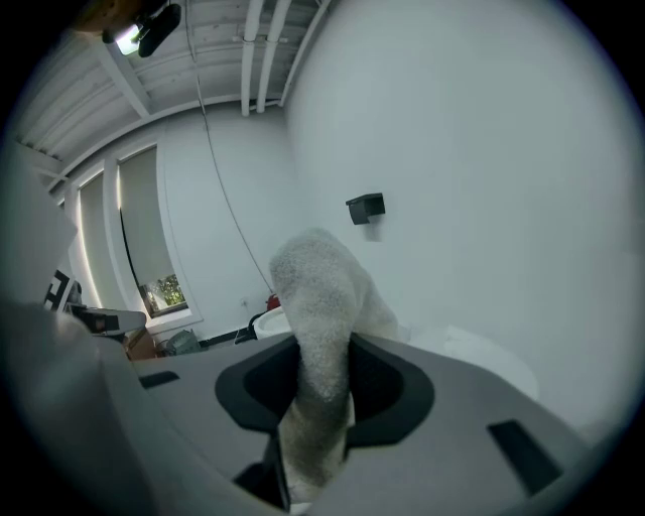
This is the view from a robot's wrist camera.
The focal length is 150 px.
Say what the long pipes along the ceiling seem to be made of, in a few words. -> White-painted metal
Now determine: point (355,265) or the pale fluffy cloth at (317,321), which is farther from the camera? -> point (355,265)
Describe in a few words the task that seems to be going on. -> Picking up or moving a fluffy cloth
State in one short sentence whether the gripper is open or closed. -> The gripper is closed on the item it is holding.
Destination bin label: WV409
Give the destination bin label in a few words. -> WV409
